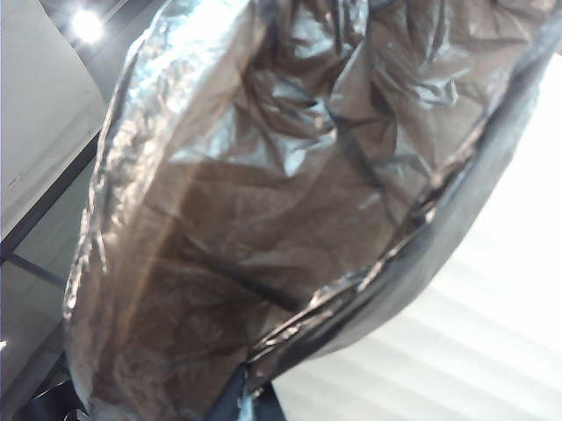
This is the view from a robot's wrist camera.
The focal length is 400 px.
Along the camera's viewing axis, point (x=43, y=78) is 93.1 in out.
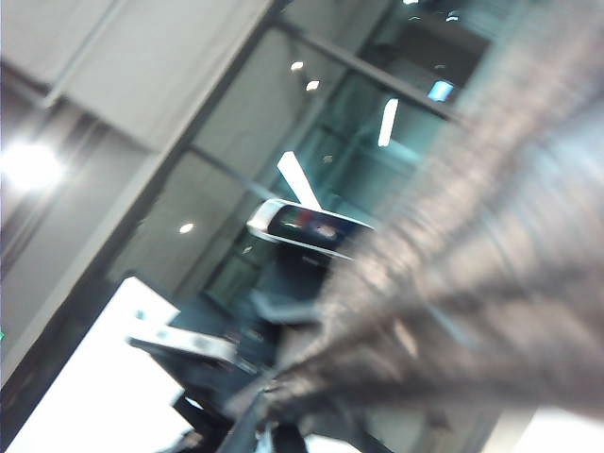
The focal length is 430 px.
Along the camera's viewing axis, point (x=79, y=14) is 79.5 in out.
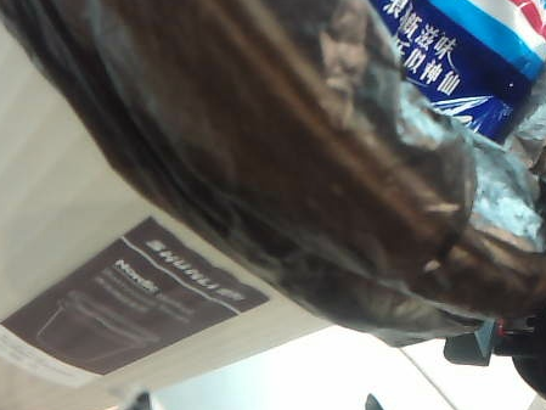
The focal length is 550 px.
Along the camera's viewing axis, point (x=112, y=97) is 4.4 in out.
